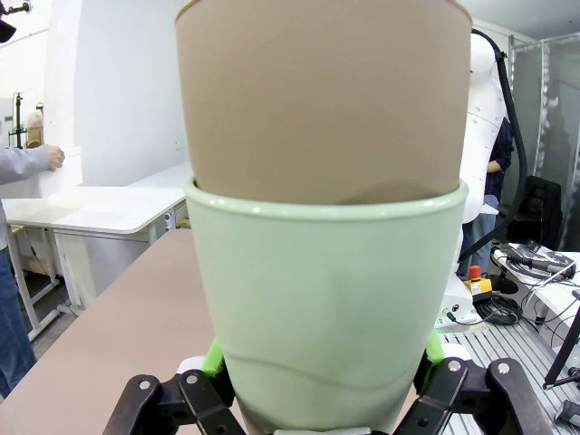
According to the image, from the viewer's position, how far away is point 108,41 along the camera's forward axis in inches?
66.67

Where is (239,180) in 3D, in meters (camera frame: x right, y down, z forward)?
(-0.011, -0.009, 0.069)

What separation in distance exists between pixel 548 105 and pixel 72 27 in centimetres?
430.2

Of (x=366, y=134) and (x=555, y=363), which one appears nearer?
(x=366, y=134)

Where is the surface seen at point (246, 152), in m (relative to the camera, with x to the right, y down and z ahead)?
(-0.009, -0.015, 0.066)

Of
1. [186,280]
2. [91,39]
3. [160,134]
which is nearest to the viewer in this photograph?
[186,280]

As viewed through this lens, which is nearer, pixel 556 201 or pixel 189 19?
pixel 189 19

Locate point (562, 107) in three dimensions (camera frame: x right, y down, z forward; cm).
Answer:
(285.8, -122.8, 245.5)

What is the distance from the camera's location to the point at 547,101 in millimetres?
2662

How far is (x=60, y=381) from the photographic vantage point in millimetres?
359

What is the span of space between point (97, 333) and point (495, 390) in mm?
585

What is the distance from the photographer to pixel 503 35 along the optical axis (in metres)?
3.040

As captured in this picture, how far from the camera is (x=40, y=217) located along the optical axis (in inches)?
40.85

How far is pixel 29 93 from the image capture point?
6.450ft

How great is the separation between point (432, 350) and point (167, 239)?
90.0 centimetres

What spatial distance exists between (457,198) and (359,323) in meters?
0.038

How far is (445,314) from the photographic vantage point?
76.3 centimetres

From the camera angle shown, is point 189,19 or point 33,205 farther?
point 33,205

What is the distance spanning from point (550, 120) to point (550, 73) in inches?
21.70

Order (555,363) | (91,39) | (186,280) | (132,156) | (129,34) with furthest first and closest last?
(132,156) > (129,34) > (91,39) > (186,280) > (555,363)

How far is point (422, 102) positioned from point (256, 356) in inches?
2.91

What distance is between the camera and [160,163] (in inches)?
112.90

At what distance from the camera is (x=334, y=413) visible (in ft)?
0.279
